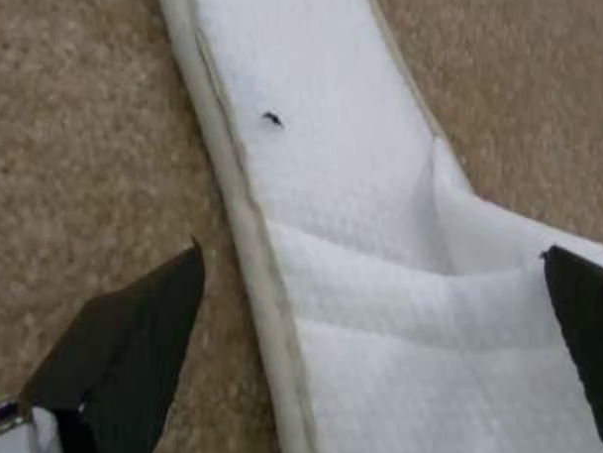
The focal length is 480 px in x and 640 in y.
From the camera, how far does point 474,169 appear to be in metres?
0.185

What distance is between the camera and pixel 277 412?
0.409 feet

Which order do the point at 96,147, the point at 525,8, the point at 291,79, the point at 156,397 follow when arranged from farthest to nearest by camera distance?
1. the point at 525,8
2. the point at 291,79
3. the point at 96,147
4. the point at 156,397

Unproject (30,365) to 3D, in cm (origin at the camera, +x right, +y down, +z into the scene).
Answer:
(-5.7, 2.2, 10.3)

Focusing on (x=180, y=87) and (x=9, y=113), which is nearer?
(x=9, y=113)

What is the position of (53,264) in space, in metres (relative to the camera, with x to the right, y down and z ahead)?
(-0.055, 0.007, 0.110)

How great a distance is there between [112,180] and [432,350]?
0.316ft

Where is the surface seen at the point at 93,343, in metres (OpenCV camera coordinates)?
(-0.038, 0.016, 0.089)

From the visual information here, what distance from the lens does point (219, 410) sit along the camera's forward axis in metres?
0.121

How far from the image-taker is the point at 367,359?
0.446 ft

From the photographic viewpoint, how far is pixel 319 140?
0.149m

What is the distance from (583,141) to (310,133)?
0.533ft

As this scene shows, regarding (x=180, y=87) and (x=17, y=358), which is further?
(x=180, y=87)

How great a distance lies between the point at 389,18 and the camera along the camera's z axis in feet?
0.629

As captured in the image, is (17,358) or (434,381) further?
(434,381)

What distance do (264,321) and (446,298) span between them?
5.7 centimetres

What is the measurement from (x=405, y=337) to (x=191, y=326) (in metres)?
0.064

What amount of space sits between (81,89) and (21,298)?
1.71 inches

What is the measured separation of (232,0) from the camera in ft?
0.495

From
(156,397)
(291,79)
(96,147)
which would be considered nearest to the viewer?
(156,397)

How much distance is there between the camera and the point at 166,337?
0.104 meters

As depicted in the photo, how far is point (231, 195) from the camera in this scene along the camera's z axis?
0.136 metres

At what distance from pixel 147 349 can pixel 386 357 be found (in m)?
0.070
